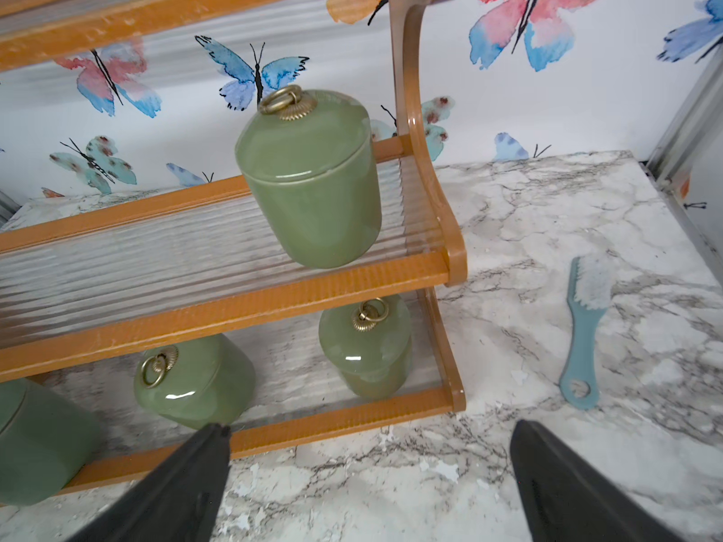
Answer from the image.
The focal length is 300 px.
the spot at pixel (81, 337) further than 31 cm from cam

no

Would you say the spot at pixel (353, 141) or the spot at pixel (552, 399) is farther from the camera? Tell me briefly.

The spot at pixel (552, 399) is the more distant one.

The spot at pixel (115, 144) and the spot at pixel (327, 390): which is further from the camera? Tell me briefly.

The spot at pixel (115, 144), by depth.

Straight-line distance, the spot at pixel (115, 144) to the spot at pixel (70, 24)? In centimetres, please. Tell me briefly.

Around 49.8 cm, point to point.

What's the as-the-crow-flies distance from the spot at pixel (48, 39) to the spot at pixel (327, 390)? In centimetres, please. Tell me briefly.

29.0 cm

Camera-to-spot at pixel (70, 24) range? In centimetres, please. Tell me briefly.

I'd say 10.5 cm.

